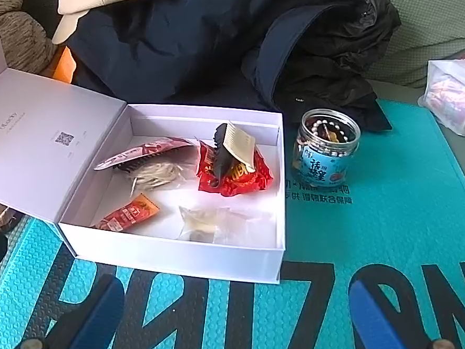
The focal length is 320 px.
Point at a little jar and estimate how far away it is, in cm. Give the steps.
Pixel: (326, 147)
Endpoints: (296, 140), (351, 158)
Apparent size = √((351 − 296)² + (158 − 140)²) = 58 px
True size ≈ 7.2 cm
Distance = focal length × true size / apparent size = 320 × 7.2 / 58 = 39.7 cm
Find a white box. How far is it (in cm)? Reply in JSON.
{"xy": [185, 253], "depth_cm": 29.5}
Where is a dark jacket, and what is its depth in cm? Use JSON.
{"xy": [238, 20], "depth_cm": 39.2}
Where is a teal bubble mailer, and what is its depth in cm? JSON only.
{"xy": [396, 247], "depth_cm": 35.9}
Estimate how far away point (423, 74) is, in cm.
69.6
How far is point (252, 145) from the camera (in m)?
0.411
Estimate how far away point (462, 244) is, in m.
0.357
